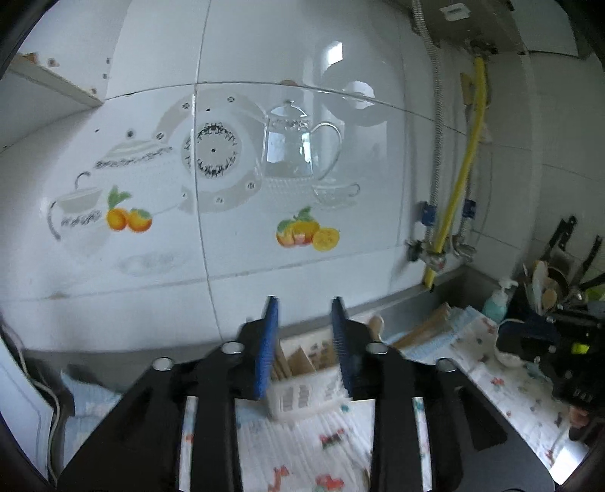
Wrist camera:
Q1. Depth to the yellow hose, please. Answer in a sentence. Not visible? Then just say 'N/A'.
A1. I'd estimate 370 mm.

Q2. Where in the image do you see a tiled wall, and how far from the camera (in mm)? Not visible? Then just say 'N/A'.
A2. (235, 242), 290 mm

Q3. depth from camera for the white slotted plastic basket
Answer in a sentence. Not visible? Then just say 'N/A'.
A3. It's about 260 mm away.

